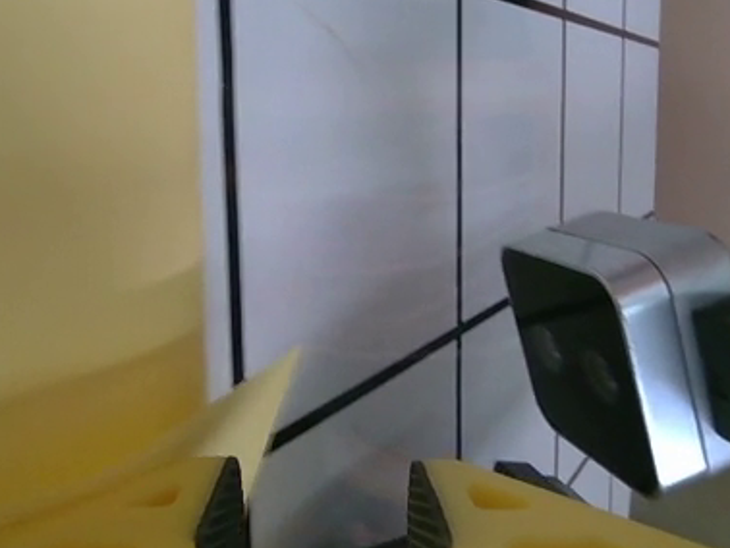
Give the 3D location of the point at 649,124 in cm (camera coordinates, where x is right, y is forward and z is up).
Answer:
(16.6, 45.1, 8.8)

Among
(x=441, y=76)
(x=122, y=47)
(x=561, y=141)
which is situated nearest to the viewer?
(x=122, y=47)

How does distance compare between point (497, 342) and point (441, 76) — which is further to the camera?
point (497, 342)

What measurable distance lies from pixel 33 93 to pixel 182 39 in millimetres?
30

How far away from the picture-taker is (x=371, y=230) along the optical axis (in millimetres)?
180

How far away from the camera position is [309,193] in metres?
0.156

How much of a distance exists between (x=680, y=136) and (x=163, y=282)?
1.515 feet

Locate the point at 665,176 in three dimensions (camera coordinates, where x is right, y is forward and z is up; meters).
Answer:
(0.200, 0.518, 0.066)

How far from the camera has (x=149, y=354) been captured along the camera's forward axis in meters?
0.122

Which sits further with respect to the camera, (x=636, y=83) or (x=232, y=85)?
(x=636, y=83)

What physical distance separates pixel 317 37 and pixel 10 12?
0.234 ft

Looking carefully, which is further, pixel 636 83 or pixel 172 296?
pixel 636 83

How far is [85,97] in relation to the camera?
4.14 inches

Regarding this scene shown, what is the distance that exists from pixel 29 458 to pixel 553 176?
234 millimetres

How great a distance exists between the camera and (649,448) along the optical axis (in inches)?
5.05

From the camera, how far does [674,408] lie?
0.126 metres

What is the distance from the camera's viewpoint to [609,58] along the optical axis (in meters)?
0.356

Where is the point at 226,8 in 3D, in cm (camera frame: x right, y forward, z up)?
(-2.4, 12.9, 4.6)

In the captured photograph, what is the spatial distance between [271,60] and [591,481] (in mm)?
313

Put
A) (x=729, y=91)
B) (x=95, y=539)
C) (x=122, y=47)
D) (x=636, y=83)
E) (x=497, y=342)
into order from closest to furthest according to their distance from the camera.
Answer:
(x=95, y=539)
(x=122, y=47)
(x=497, y=342)
(x=636, y=83)
(x=729, y=91)

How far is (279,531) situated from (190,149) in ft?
0.266

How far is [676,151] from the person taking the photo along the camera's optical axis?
51.0 cm

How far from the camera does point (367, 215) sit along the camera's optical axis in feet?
0.582
